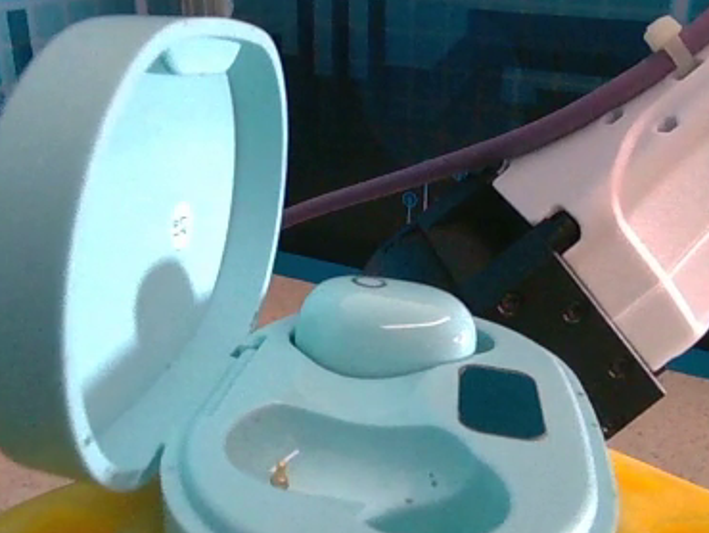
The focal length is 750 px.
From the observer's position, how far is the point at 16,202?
0.06m

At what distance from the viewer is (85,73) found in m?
0.07

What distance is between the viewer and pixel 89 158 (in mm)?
63

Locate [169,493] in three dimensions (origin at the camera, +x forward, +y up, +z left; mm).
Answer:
(69, -20, 16)

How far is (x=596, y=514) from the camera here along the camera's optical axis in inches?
2.69

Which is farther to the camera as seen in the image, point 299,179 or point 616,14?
point 299,179

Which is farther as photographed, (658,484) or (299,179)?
(299,179)

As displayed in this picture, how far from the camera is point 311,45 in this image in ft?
2.61

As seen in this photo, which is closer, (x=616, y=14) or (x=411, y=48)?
(x=616, y=14)

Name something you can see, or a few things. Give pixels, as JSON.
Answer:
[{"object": "pale blue charging case", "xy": [401, 524]}]

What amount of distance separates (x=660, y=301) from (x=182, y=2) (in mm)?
749

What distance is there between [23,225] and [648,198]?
0.15 m

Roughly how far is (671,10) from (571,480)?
64.6cm

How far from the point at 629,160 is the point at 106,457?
5.92 inches

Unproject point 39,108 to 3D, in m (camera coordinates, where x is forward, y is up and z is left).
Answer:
(0.065, 0.014, 0.028)

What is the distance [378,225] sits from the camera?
84.1 centimetres

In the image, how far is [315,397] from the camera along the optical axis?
0.265 ft

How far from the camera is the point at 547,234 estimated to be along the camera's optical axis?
0.18m
